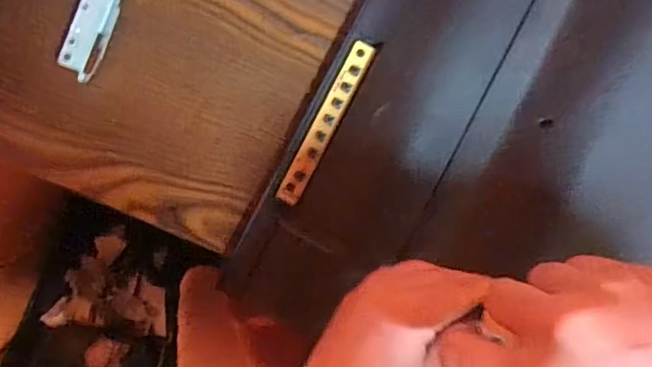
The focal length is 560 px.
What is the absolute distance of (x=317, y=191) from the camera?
1.245ft

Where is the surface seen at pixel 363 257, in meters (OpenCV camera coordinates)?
(0.025, 0.049, 0.366)

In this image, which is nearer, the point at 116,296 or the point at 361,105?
the point at 361,105

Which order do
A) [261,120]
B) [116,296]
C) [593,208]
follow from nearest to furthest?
[593,208] < [261,120] < [116,296]

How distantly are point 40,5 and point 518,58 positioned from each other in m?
0.316

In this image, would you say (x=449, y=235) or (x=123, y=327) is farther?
(x=123, y=327)

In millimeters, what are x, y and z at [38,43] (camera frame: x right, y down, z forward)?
(-189, -92, 366)

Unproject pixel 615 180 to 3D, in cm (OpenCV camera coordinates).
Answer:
(18.3, -0.2, 35.3)

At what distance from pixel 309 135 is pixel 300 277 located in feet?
0.315

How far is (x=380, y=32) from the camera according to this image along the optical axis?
0.384 m

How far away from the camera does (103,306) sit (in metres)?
0.858

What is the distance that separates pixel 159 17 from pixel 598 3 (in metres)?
0.288

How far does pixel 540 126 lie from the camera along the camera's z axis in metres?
0.361

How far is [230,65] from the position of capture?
39.1cm

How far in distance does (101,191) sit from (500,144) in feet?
0.881

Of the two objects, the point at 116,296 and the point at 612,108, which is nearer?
the point at 612,108

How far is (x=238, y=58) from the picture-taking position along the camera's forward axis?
39.2 cm

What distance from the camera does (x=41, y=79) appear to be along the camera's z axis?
368 mm

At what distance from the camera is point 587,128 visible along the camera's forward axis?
357 mm

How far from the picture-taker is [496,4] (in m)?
0.364

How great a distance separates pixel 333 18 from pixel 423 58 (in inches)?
2.87

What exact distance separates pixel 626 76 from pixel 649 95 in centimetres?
1.9

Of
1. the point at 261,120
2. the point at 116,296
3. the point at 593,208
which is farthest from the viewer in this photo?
the point at 116,296
